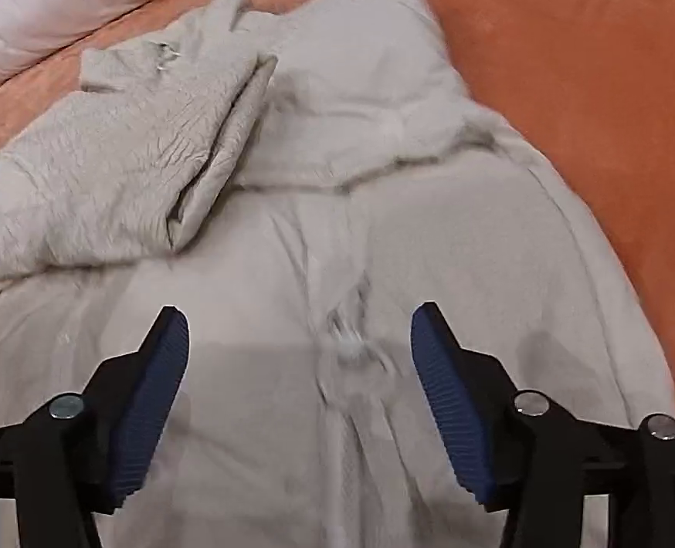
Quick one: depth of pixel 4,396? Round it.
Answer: 8 in
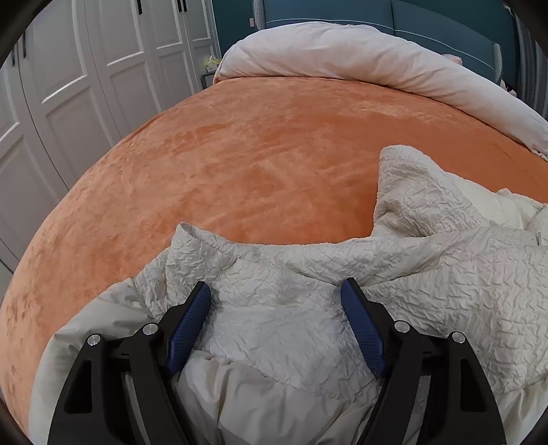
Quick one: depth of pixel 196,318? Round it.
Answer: 4 in
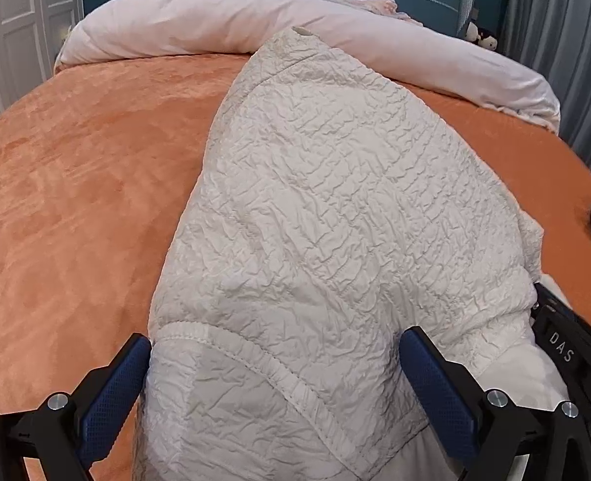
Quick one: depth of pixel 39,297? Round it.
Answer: 7 in
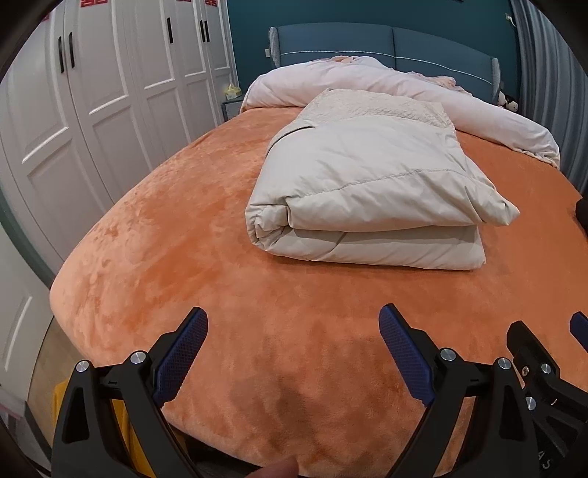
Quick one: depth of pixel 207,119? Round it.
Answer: 58 in
